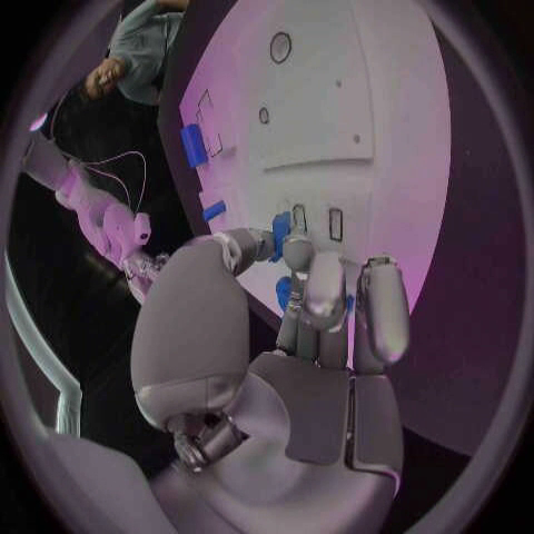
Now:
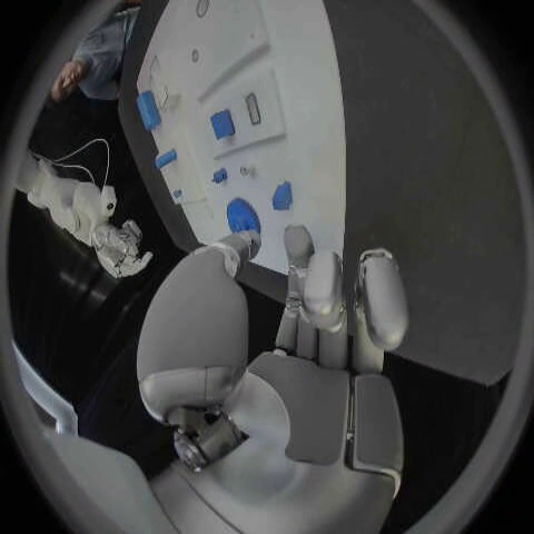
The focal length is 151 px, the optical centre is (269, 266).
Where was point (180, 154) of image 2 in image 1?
[231, 211]
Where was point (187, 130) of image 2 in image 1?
[243, 193]
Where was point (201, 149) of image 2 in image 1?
[260, 222]
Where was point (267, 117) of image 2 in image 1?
[352, 241]
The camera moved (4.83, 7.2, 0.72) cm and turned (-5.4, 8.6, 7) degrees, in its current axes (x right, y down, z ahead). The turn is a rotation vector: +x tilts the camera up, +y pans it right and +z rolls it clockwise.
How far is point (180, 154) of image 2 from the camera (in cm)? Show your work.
Match in image 1: (231, 211)
Lens distortion: too large to triangulate
Estimated depth ≈ 20.6 cm
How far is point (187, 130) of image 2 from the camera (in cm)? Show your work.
Match in image 1: (243, 193)
Lens distortion: too large to triangulate
Estimated depth ≈ 17.1 cm
